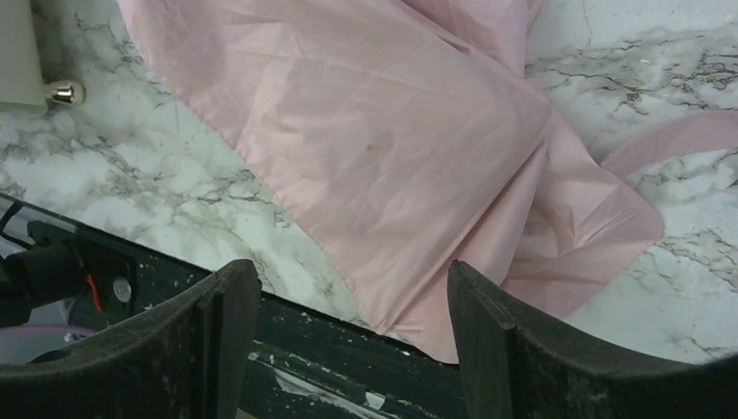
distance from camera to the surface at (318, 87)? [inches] Depth: 8.0 inches.
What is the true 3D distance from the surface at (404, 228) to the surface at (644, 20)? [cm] It comes to 16.3 centimeters.
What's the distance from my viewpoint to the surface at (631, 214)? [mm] The camera is 232 millimeters from the surface at (631, 214).
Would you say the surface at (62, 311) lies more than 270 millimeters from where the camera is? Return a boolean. True
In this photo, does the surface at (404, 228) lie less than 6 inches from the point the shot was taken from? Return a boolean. False
